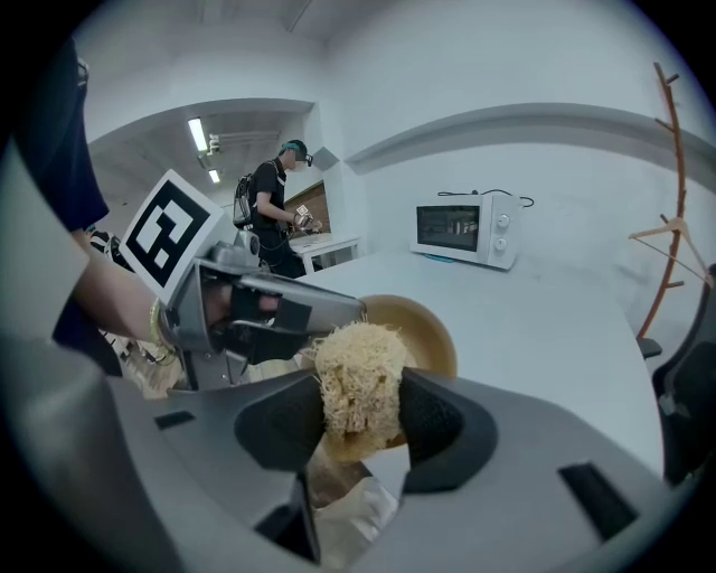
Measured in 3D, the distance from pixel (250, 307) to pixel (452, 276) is 0.538 m.
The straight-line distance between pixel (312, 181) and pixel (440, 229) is 2.045 m.
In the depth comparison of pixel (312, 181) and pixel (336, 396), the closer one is pixel (336, 396).
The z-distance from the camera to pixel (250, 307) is 0.104 m.
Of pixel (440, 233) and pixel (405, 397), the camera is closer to pixel (405, 397).
